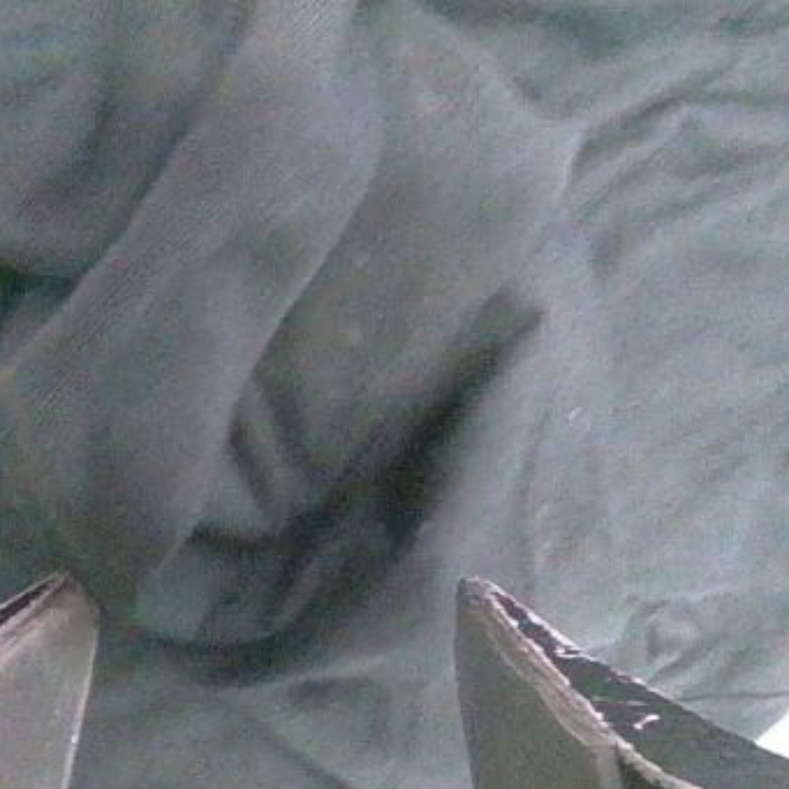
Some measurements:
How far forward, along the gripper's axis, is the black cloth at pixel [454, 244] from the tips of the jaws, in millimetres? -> 53
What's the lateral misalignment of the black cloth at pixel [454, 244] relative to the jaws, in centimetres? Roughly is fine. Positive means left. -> -3
